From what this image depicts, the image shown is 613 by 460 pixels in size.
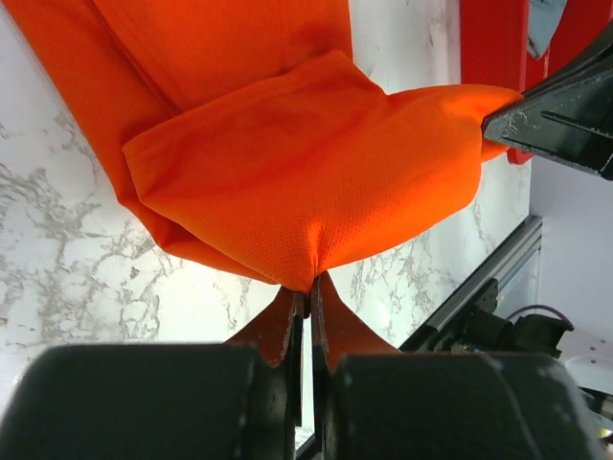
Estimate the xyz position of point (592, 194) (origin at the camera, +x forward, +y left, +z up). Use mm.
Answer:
(674, -509, 68)

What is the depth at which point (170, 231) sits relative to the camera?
244 millimetres

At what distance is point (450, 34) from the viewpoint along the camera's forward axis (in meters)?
0.42

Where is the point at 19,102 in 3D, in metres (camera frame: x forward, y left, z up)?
(0.196, 0.154, 0.068)

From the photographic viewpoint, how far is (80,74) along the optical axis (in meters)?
0.21

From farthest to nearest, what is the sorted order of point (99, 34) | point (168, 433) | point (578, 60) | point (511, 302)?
point (511, 302)
point (578, 60)
point (99, 34)
point (168, 433)

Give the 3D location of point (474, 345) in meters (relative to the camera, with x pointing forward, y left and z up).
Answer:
(0.582, -0.253, -0.178)

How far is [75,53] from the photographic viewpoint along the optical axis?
0.664 ft

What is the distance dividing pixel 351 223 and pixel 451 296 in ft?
1.63

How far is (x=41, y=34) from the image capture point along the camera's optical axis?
191 mm

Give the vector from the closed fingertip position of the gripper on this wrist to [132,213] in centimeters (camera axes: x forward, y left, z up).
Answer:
(8.5, 11.1, 3.0)

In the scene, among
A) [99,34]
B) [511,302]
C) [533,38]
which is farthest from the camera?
[511,302]

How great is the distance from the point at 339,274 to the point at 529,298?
625 millimetres

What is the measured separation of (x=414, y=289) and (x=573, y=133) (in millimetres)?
301

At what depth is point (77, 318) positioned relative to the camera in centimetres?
23.9

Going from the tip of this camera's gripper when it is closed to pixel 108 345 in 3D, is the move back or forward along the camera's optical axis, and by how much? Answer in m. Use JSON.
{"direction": "back", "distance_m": 0.114}

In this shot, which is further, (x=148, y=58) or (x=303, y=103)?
(x=303, y=103)

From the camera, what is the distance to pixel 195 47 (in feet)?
0.78

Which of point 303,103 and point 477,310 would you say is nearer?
point 303,103

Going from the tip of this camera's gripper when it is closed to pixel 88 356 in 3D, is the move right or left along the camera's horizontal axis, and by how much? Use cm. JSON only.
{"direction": "left", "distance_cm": 1.9}

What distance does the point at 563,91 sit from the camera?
0.22 m

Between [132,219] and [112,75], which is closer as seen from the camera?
[112,75]

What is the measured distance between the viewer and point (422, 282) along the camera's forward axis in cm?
51.1

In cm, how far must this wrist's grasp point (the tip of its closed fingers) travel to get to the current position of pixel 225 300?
17.9

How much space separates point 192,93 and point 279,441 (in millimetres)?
230

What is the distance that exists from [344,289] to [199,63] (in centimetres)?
26.0

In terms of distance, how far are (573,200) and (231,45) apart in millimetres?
714
